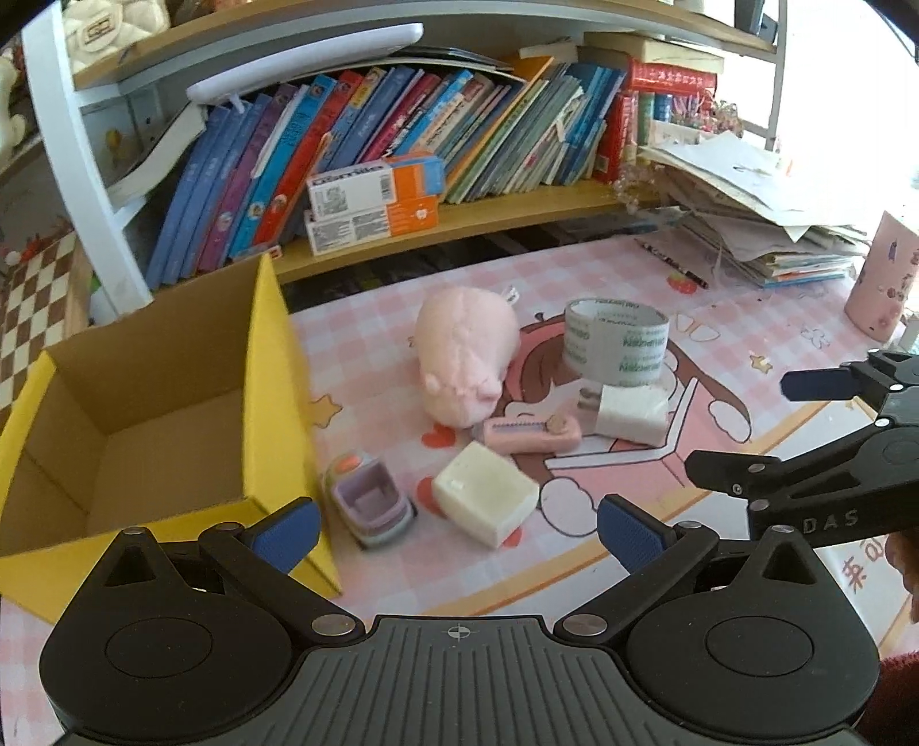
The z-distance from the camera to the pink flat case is 11.2 in.
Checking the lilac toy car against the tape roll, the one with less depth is the lilac toy car.
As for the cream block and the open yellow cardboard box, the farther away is the open yellow cardboard box.
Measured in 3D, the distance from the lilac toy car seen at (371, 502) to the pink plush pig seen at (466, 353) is 4.3 in.
